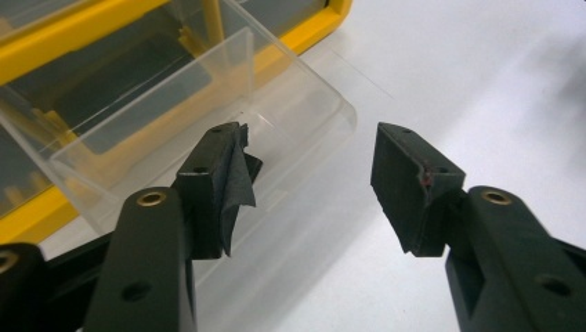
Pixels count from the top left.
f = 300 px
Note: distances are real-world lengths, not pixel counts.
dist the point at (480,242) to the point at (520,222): 10mm
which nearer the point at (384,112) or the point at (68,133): the point at (68,133)
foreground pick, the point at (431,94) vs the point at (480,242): the point at (480,242)
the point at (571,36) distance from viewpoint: 327mm
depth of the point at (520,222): 67mm
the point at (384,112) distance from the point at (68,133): 247mm
